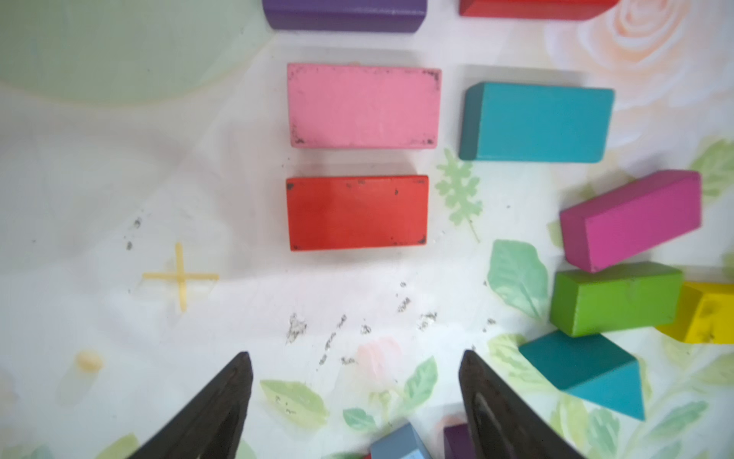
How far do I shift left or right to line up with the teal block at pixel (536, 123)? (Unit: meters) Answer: 0.075 to the right
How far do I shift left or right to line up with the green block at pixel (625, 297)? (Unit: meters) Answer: 0.140 to the right
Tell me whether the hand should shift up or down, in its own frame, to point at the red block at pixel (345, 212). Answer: up
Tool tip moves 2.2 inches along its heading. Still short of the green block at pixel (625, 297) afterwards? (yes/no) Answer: No
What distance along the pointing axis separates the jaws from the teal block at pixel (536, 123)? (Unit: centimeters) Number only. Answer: 5.1
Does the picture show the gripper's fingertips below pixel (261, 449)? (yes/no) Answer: No
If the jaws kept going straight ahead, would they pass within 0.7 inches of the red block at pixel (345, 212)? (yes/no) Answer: No
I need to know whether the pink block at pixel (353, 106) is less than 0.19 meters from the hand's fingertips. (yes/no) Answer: Yes
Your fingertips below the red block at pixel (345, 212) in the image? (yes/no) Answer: Yes
